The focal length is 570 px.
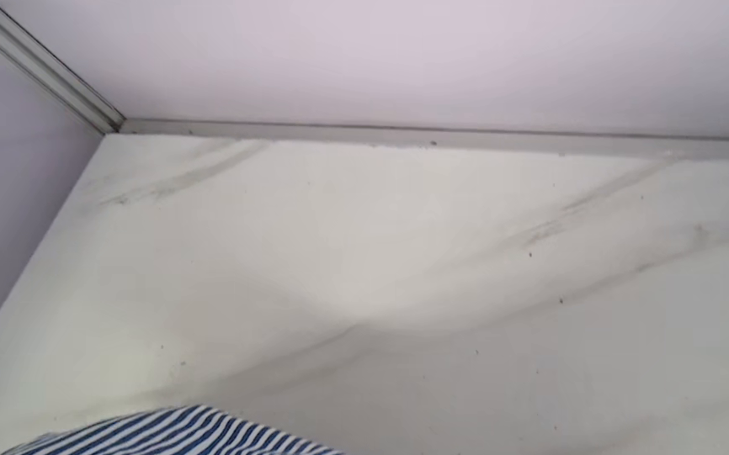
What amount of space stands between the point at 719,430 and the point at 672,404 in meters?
0.03

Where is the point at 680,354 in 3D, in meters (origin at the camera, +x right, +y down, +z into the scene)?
(0.185, 0.069, 0.322)

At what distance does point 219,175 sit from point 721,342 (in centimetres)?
48.2

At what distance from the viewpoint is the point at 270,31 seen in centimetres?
50.0

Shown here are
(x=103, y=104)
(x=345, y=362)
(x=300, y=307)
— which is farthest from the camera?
(x=103, y=104)

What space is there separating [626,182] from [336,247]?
0.766ft

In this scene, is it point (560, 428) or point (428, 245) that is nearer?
point (560, 428)

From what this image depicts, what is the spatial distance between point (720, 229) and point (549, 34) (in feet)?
0.53

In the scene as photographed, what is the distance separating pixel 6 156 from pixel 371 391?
56.4 centimetres

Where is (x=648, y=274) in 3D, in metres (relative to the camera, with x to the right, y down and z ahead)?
(0.181, 0.028, 0.352)

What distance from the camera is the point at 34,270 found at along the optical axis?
697mm

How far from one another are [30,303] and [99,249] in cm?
10.3

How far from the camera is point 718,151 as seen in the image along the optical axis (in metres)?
0.37

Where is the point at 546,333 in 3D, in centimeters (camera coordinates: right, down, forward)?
(12.0, 6.5, 36.5)

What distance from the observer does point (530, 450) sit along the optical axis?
336 millimetres

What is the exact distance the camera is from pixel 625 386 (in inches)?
12.89

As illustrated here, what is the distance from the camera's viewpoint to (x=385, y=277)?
44.7 centimetres

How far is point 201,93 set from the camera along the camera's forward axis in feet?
2.12

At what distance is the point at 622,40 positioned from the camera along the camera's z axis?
35.9 centimetres

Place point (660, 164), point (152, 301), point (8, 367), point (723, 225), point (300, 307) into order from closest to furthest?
point (723, 225) < point (660, 164) < point (300, 307) < point (152, 301) < point (8, 367)

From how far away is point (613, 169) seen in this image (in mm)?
400

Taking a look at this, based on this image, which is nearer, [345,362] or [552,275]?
[552,275]
